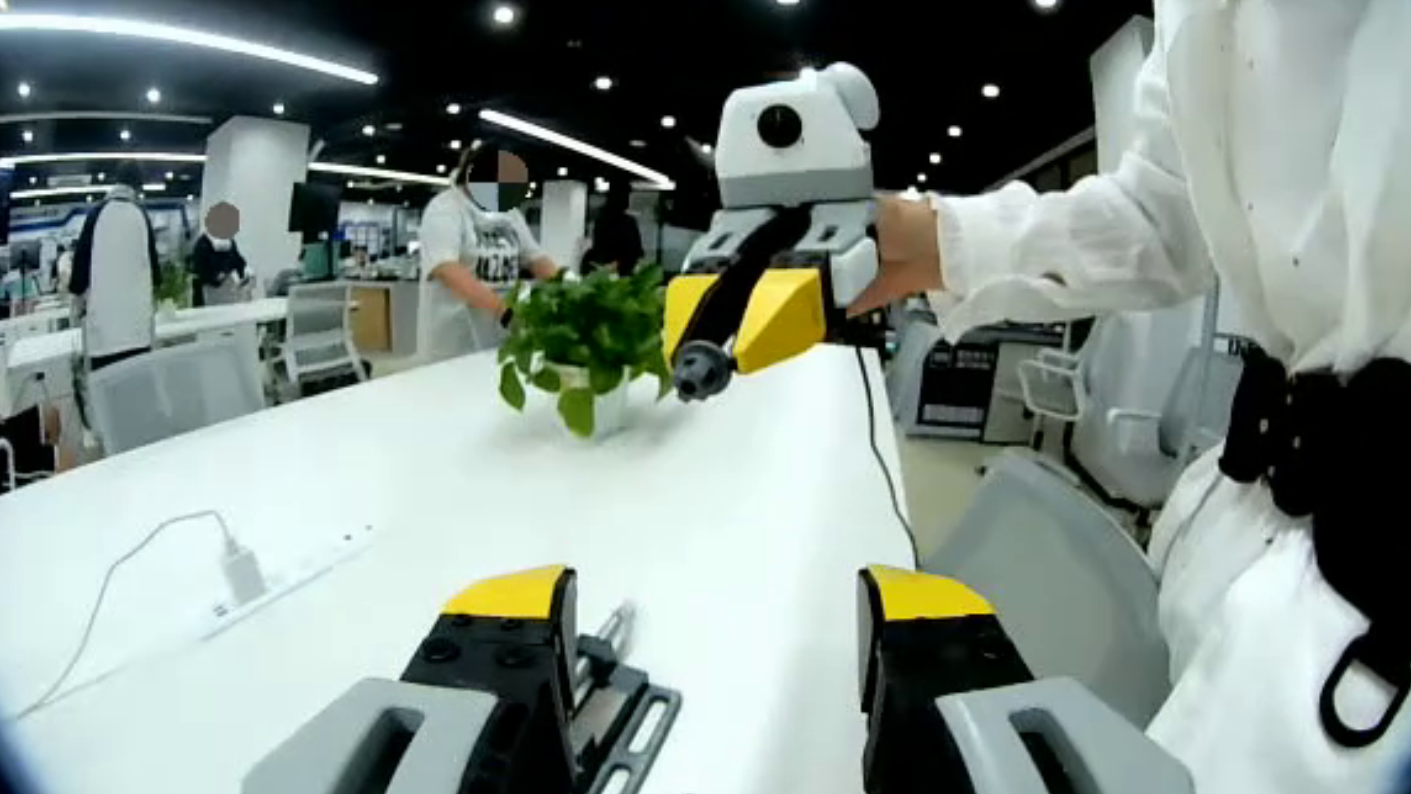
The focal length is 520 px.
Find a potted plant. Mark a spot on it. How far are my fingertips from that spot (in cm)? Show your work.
Where the fingertips would meet: pixel (722, 596), depth ≈ 11.6 cm
Potted plant: pixel (580, 331), depth ≈ 82.0 cm
Ahead = object depth - fingertip depth = 82.0 - 11.6 = 70.4 cm
Right of the fingertips ≈ -20.6 cm
Down from the fingertips ≈ -9.1 cm
Total distance = sqrt(ahead^2 + right^2 + down^2) = sqrt(70.4^2 + (-20.6)^2 + (-9.1)^2) = 73.9 cm
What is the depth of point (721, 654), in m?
0.38
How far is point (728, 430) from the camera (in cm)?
95.7
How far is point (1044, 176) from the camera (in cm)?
394.2
